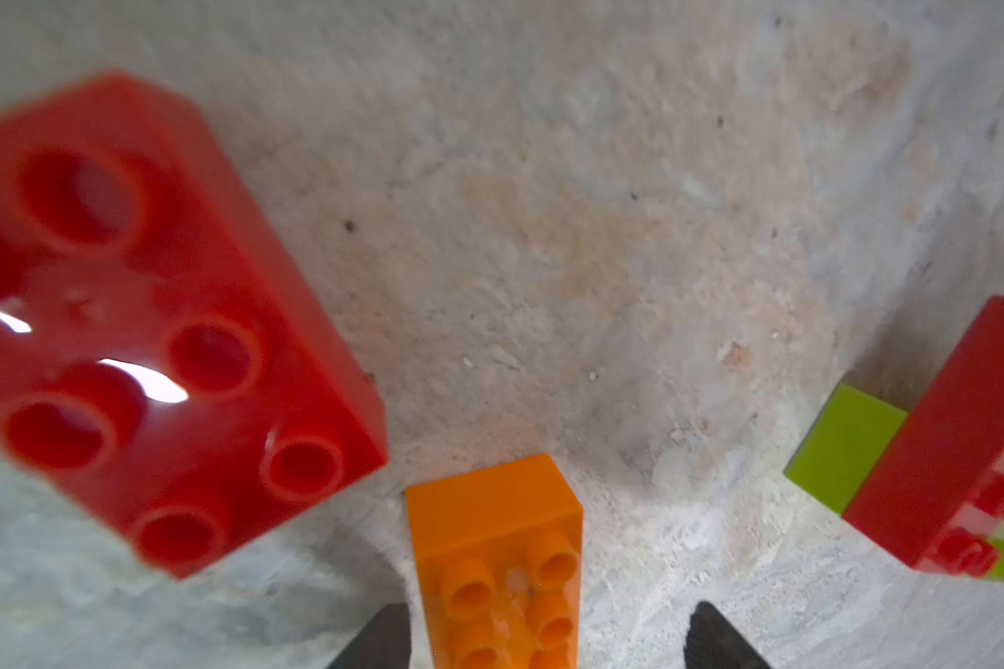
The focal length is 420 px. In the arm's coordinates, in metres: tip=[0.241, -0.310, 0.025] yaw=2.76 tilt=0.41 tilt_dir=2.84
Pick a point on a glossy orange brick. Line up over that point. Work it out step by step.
Glossy orange brick: at (495, 522)
Spot straight below the gripper: (548, 616)
Gap right in the picture ≈ -0.012 m
Gap up in the picture ≈ 0.033 m
Picture right, in the arm's axes = (cos(yaw), sin(yaw)) = (cos(2.76), sin(2.76)) = (-0.928, 0.372)
Picture up, in the arm's axes = (-sin(yaw), cos(yaw)) = (-0.372, -0.928)
Move = gap right × picture right + gap up × picture up = -0.012 × (-0.928, 0.372) + 0.033 × (-0.372, -0.928) = (-0.001, -0.035) m
Goal = tip + move = (0.241, -0.310) + (-0.001, -0.035) = (0.240, -0.345) m
Distance to move = √((-0.001)² + (-0.035)²) = 0.035 m
Already lined up (within 0.02 m)? 0.035 ≥ 0.02, so no
